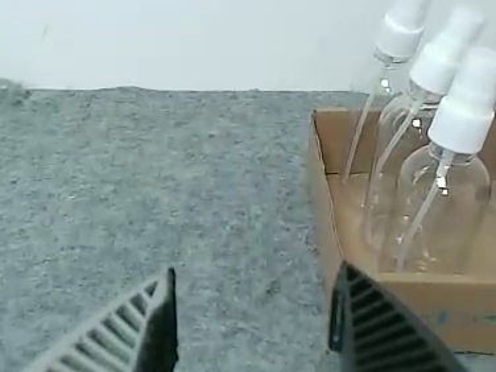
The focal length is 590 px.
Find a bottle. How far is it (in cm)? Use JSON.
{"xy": [443, 185], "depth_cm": 27.5}
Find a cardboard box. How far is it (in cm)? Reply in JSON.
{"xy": [482, 310], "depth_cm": 28.0}
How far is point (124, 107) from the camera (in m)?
0.503
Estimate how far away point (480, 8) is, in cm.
47.8
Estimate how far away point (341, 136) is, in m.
0.400
